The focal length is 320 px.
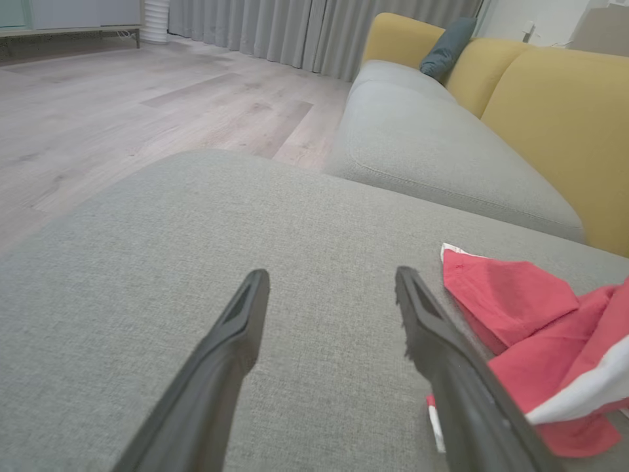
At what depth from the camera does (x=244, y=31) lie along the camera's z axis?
346.7 centimetres

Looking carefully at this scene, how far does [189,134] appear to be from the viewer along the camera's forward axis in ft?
4.64

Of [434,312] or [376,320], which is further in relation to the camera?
[376,320]

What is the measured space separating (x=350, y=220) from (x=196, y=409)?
302 millimetres

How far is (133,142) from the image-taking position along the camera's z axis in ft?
4.09

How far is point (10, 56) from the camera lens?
182.4 cm

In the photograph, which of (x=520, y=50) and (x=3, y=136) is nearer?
(x=3, y=136)

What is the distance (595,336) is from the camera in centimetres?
18.6

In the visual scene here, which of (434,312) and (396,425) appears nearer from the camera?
(434,312)

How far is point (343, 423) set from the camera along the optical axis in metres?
0.18

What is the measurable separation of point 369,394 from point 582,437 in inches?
5.26

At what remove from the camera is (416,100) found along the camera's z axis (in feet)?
3.88

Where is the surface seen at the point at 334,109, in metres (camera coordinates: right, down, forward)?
(0.147, -0.915, 2.357)

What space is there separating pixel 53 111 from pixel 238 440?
167.6cm

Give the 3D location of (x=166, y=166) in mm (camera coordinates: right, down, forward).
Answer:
(-183, -87, 409)

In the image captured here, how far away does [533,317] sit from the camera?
0.697 ft

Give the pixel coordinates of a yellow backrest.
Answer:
[618, 145]

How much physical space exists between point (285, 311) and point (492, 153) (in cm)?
76.4
